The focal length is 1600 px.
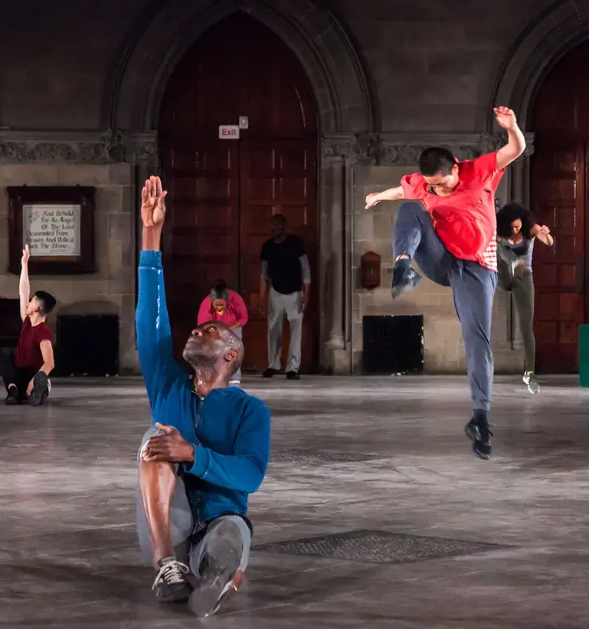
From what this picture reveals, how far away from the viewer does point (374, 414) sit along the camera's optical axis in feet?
41.2

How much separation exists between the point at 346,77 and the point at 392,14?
943 mm

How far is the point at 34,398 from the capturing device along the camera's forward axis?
13.4 meters

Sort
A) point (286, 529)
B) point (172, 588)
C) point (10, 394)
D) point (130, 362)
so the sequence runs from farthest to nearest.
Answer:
1. point (130, 362)
2. point (10, 394)
3. point (286, 529)
4. point (172, 588)

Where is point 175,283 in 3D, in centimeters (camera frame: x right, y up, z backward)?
(-145, 38, -1943)

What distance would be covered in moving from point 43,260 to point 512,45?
241 inches

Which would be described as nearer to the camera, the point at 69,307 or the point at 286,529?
the point at 286,529

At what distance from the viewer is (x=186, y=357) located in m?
4.85

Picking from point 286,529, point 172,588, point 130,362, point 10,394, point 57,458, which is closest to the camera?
point 172,588

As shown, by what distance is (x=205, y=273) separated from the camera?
19.4 metres

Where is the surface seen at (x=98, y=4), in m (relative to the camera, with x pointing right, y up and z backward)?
(-2.31, 3.64, -18.85)

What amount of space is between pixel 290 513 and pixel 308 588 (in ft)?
5.80

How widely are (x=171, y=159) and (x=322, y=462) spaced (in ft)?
35.6

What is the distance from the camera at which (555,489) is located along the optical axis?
24.9 feet

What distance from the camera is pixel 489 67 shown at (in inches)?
752

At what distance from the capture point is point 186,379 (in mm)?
5025

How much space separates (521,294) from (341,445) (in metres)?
4.78

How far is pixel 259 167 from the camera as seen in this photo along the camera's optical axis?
19.4m

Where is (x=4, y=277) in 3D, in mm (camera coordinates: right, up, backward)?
(-3415, 433, -18868)

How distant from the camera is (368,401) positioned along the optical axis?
14.0m

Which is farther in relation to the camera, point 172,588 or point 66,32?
point 66,32

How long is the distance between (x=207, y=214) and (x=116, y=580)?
563 inches

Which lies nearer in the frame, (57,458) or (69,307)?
(57,458)
